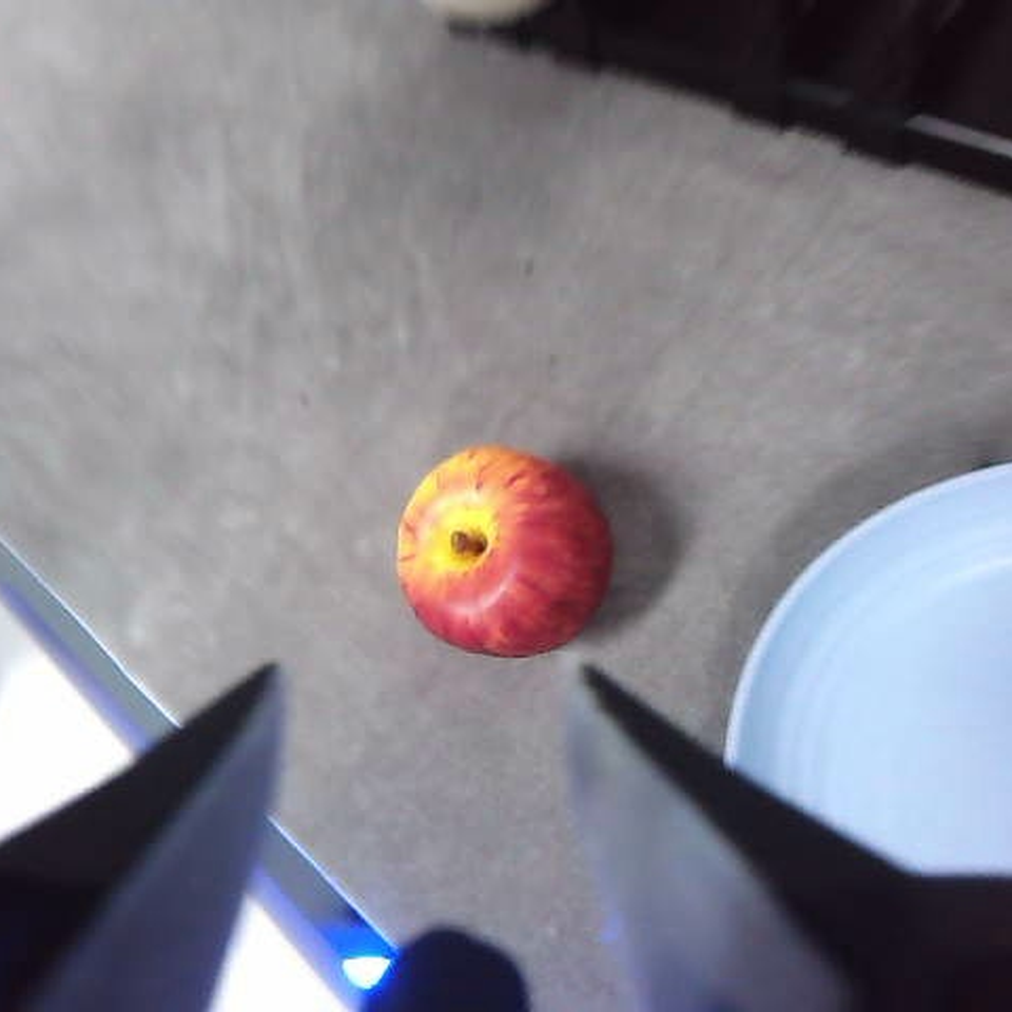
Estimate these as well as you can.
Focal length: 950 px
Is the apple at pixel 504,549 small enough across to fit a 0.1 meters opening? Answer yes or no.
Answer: Yes
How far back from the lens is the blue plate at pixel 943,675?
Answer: 30 centimeters
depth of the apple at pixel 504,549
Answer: 31 centimeters
